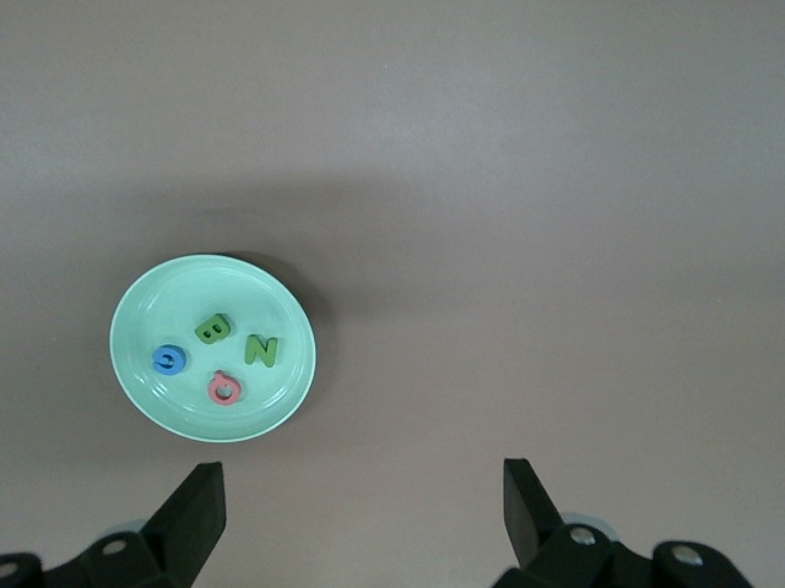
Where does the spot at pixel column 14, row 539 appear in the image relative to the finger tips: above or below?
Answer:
below
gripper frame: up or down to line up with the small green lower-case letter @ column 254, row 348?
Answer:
down
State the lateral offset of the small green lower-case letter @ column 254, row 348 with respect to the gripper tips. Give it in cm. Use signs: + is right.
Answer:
-12.9
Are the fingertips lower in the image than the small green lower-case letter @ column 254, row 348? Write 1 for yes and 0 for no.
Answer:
1
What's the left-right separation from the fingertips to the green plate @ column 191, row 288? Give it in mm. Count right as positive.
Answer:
-187
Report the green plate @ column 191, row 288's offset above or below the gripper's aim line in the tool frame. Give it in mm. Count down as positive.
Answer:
-31
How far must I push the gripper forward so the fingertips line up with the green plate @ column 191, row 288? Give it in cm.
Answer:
31.2
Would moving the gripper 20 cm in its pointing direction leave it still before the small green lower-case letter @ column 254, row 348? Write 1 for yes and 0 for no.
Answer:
1
